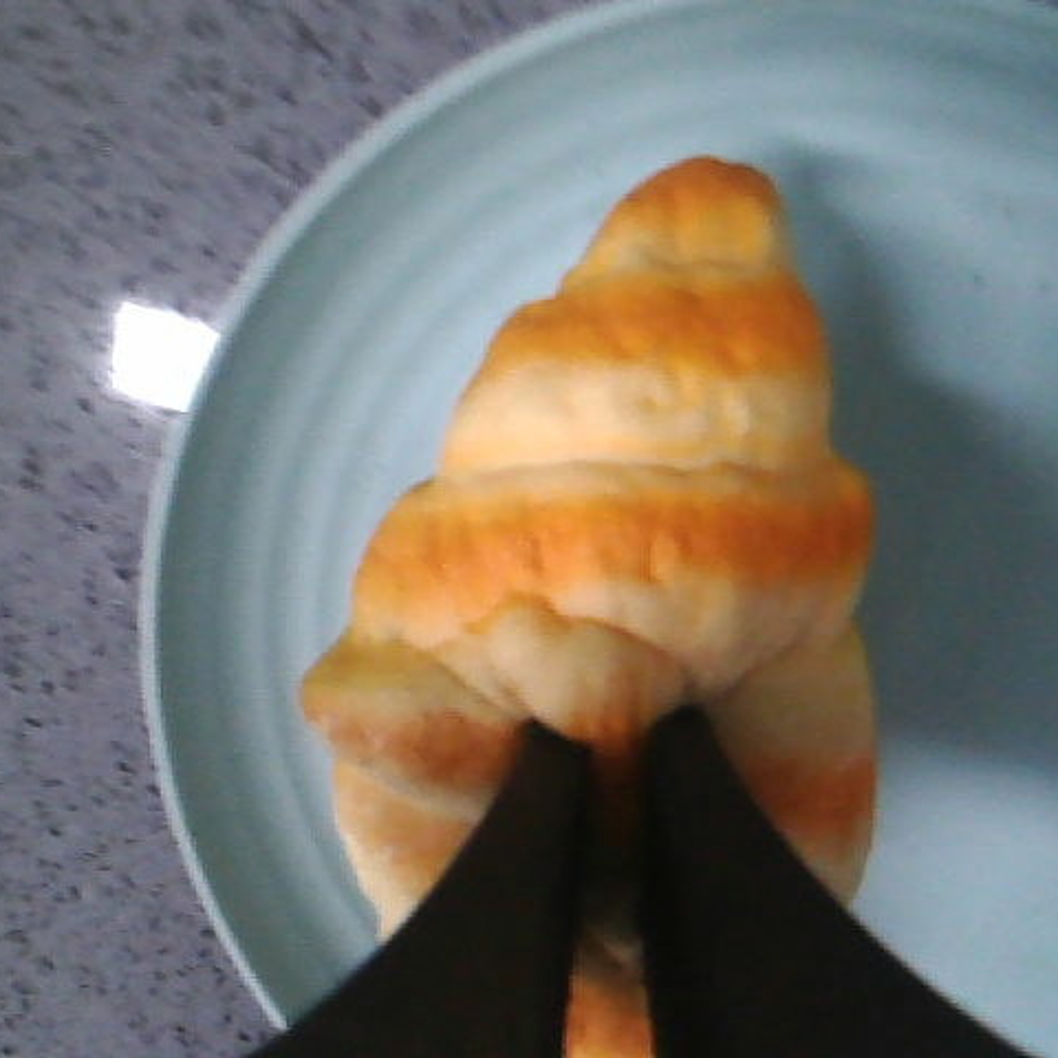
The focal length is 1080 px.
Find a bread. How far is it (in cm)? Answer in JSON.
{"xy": [633, 541], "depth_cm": 10.6}
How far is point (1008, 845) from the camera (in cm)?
18.0
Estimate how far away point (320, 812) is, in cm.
18.6
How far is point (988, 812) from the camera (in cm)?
17.9
